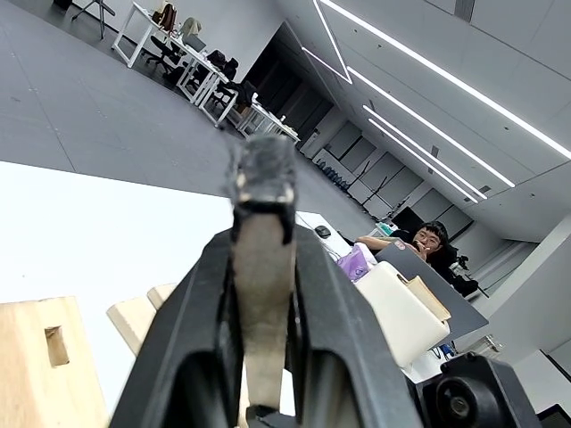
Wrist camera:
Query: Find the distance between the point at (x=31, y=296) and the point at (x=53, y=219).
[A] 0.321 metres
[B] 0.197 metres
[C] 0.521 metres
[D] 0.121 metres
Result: [D] 0.121 metres
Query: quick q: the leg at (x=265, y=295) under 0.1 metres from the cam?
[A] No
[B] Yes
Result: [B] Yes
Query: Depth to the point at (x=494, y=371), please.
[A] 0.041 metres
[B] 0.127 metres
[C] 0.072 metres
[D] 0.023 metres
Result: [B] 0.127 metres
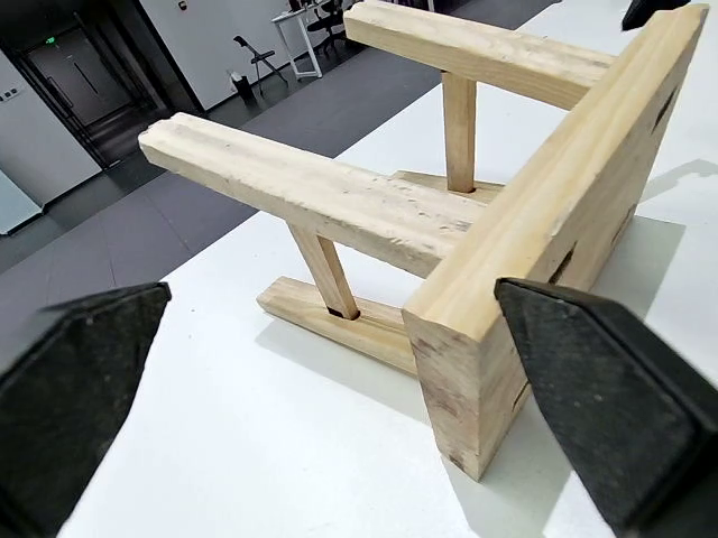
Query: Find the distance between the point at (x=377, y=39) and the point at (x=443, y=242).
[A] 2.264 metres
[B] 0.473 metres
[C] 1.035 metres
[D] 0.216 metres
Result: [D] 0.216 metres
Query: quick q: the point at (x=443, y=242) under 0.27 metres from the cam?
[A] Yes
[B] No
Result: [A] Yes
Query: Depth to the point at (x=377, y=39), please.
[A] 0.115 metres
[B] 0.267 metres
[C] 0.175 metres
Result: [B] 0.267 metres
